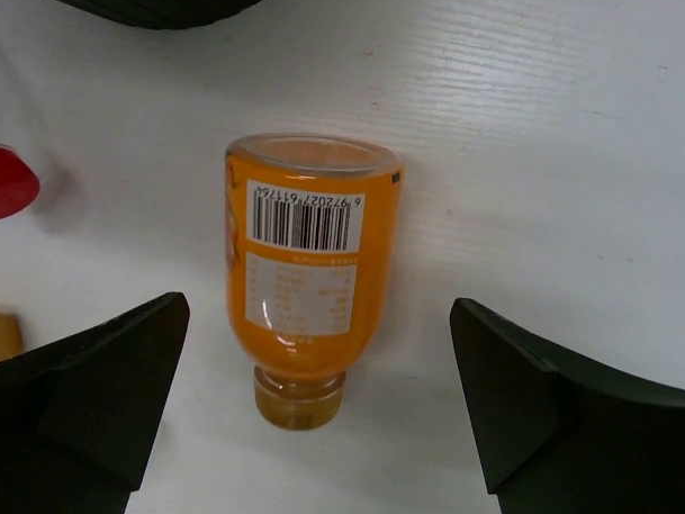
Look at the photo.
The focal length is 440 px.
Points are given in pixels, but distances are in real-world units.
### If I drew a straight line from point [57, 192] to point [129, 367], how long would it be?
Looks like 17.0 cm.

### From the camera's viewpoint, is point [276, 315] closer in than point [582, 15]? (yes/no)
Yes

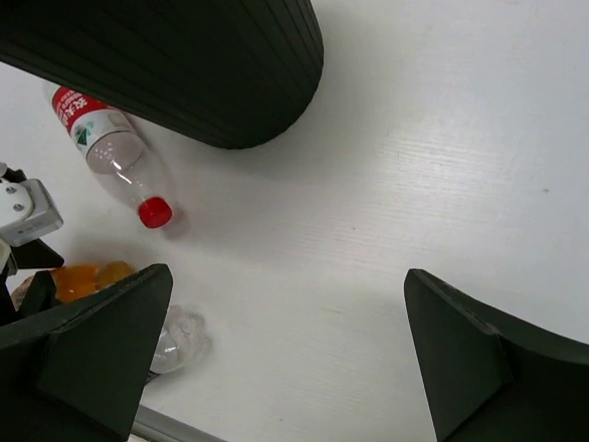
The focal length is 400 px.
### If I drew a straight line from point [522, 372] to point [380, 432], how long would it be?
Looks like 32.4 cm.

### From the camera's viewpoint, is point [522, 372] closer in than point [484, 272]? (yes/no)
Yes

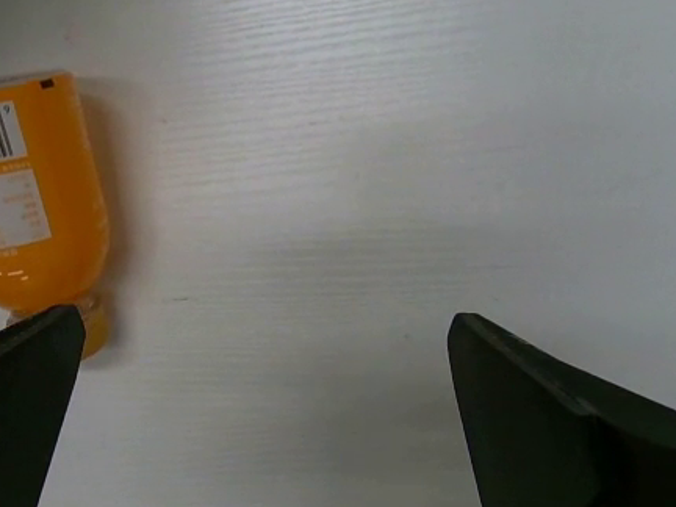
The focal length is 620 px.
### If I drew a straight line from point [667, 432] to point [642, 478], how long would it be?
Looks like 1.1 cm.

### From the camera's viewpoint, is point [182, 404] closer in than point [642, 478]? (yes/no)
No

